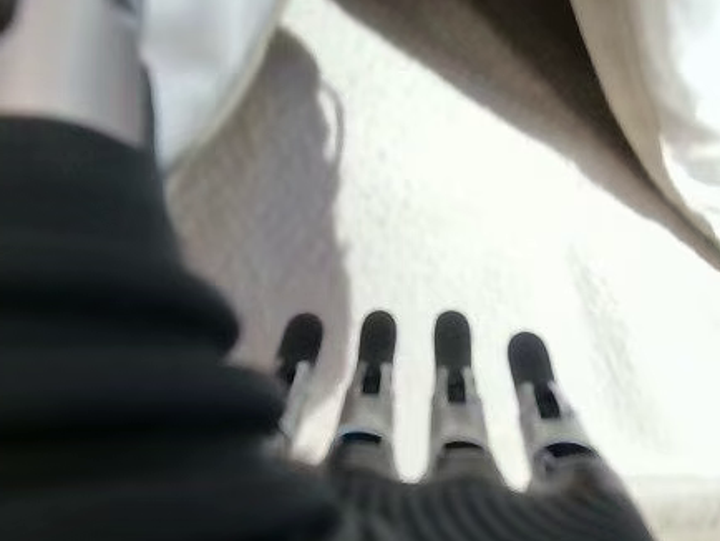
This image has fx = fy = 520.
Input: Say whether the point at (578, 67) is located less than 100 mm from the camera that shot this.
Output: no
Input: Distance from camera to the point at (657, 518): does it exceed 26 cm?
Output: yes
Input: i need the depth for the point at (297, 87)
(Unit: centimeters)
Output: roughly 23.5 cm
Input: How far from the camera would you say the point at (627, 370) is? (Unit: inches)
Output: roughly 15.2 in
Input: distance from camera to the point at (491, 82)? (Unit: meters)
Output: roughly 0.294 m
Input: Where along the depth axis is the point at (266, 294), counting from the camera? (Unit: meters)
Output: roughly 0.224 m
